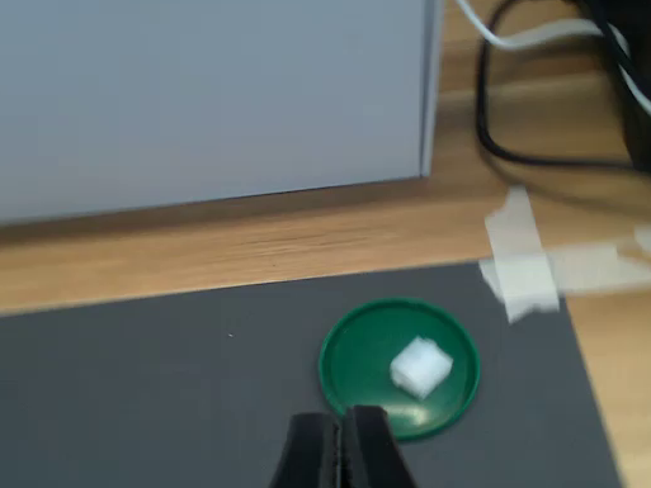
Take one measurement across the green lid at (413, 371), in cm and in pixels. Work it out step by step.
Real span: about 8.5 cm
Endpoints: (328, 335), (472, 396)
Span in the image = sqrt((472 - 328)^2 + (396 - 335)^2) = 156 px
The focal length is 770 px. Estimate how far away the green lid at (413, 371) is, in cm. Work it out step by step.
Distance = focal length * real span / span in the image = 770 * 8.5 / 156 = 42.0 cm
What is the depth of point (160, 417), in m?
0.427
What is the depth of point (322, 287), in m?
0.466
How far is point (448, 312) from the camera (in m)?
0.450
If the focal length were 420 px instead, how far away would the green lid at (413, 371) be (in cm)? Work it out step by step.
Distance = focal length * real span / span in the image = 420 * 8.5 / 156 = 22.9 cm
